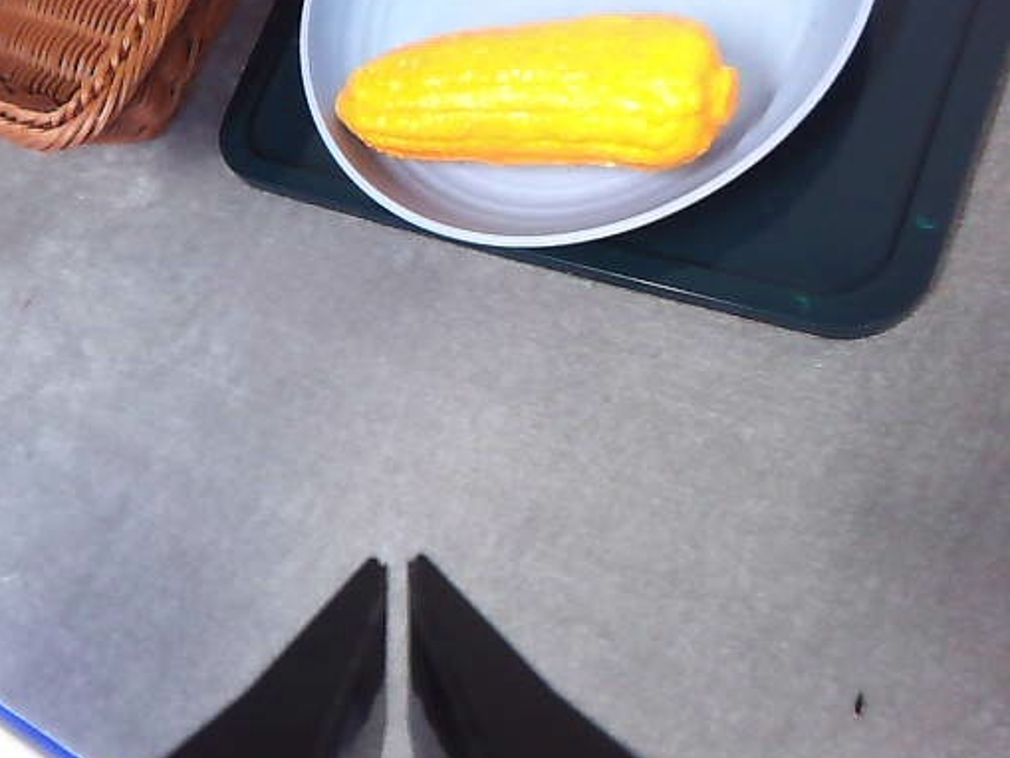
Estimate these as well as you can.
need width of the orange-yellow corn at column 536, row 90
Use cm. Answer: Looks like 4.3 centimeters.
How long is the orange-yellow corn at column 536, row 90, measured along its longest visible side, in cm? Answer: It's 13.3 centimeters long.
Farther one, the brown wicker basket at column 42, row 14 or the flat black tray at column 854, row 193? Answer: It would be the brown wicker basket.
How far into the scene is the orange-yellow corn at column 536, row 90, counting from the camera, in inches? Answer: The orange-yellow corn at column 536, row 90 sits about 11.1 inches away.
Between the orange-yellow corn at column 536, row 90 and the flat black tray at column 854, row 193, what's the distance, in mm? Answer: Somewhere around 104 millimeters.
